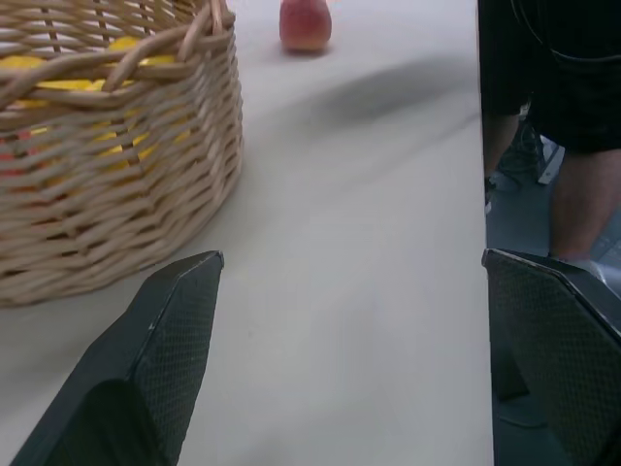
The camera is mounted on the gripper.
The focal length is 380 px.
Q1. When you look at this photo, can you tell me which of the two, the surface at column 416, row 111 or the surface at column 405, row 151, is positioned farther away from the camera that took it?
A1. the surface at column 416, row 111

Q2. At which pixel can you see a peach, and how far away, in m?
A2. column 305, row 22, 0.389 metres

